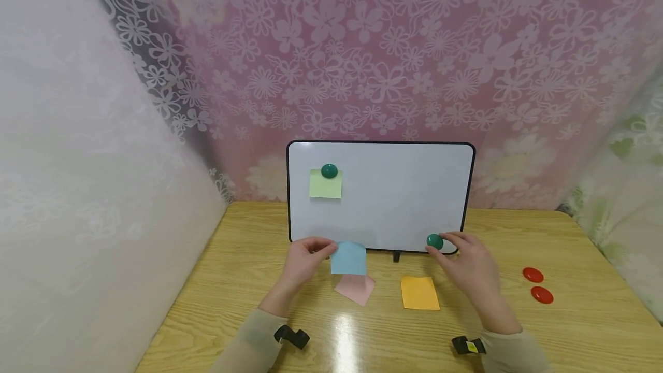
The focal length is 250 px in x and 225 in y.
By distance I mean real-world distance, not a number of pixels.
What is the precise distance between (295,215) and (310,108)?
0.282m

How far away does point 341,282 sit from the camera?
0.579m

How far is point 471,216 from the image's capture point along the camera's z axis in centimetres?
69.5

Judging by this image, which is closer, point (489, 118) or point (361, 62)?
point (361, 62)

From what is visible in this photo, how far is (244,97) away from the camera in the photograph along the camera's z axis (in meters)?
0.531

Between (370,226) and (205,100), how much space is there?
49.8cm

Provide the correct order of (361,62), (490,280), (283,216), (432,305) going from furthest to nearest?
(283,216) > (432,305) > (361,62) > (490,280)

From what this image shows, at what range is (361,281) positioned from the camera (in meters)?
0.573

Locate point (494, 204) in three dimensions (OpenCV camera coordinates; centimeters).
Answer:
(47.7, 5.4, 70.1)

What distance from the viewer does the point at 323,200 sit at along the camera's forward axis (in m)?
0.597

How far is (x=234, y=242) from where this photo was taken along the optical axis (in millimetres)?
701

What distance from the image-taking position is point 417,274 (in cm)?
57.9

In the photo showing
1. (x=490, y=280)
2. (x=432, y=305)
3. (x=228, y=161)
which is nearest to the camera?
(x=490, y=280)

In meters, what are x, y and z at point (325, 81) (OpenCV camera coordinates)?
(0.001, -0.239, 0.508)

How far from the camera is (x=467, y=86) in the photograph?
0.492 m

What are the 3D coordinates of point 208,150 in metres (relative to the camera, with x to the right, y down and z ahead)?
(-0.313, -0.109, 0.666)

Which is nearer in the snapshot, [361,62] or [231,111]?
[361,62]

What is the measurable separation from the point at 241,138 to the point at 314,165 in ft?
0.677

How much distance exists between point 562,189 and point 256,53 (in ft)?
2.676

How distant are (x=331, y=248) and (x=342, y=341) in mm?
200

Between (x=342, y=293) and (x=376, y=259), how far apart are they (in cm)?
12.3

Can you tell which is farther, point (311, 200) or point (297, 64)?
point (311, 200)

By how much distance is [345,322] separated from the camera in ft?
1.691
